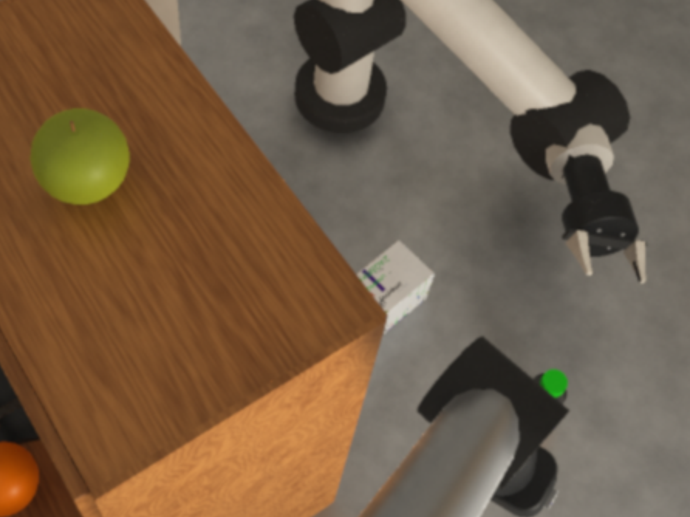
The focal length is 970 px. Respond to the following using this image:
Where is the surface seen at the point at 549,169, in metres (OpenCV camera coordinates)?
(0.266, -0.116, 1.266)

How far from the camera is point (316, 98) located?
4.678 feet

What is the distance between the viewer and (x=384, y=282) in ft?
4.09

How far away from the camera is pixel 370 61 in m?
1.37

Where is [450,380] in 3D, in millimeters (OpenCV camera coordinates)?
(64, 73, 597)

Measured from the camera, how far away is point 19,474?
895mm

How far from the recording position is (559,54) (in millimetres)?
1552

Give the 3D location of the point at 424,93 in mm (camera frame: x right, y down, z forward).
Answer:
(123, -255, 1492)

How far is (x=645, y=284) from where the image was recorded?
1.36 meters

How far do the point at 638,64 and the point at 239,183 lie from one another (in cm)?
98.8

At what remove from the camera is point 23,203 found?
29.56 inches

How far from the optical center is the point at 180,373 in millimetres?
696

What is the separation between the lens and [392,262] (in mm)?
1261
